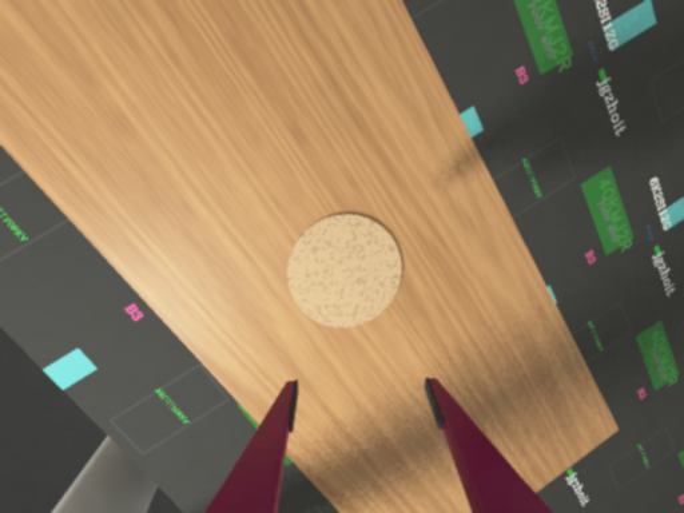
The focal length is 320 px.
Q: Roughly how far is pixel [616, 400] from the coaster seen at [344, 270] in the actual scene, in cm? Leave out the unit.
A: 36.2
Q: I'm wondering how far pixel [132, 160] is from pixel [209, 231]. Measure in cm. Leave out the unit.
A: 7.4
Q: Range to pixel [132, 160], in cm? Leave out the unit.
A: 24.2
